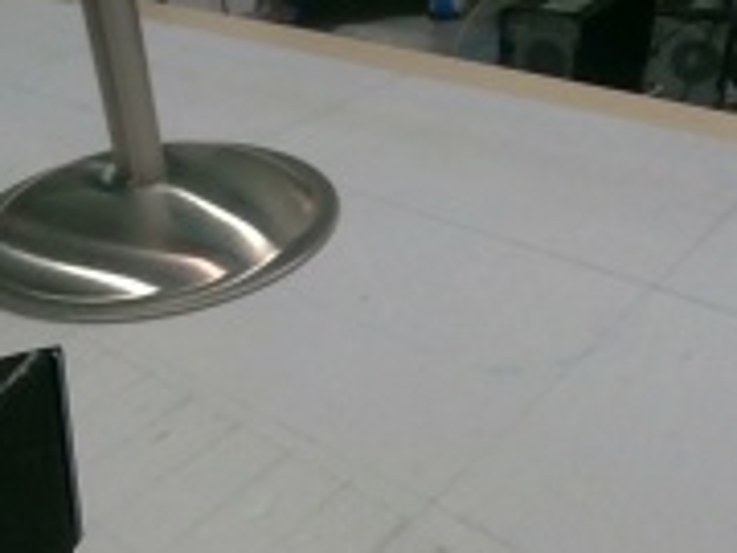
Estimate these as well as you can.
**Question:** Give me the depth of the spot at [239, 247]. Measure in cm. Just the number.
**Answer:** 31.5

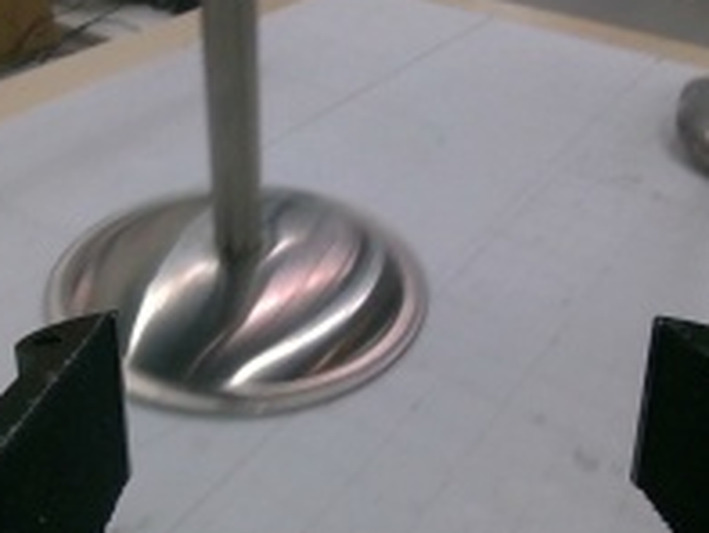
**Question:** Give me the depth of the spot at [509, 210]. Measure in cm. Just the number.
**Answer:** 37.7

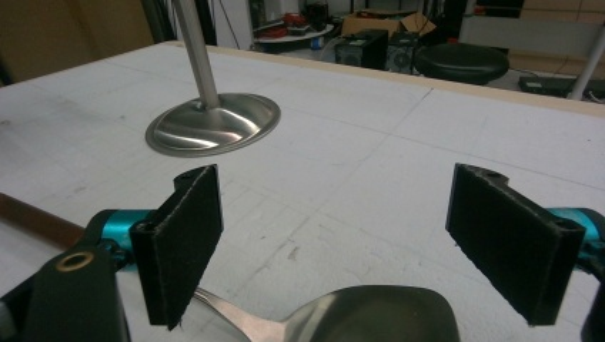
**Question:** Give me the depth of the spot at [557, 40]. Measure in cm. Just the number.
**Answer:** 144.5

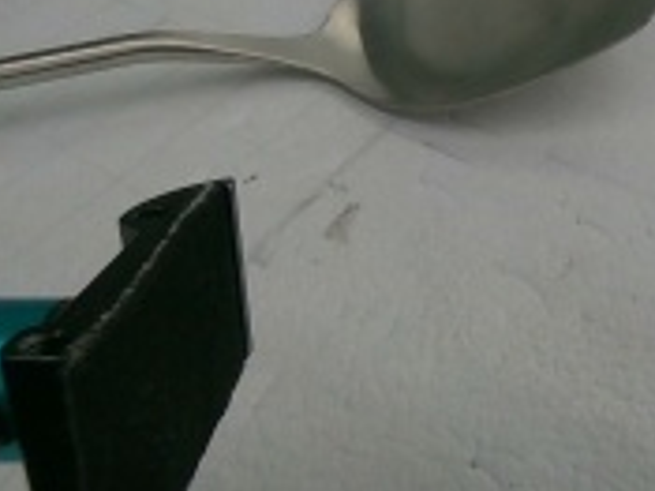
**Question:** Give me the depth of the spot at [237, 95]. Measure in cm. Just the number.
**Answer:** 19.7

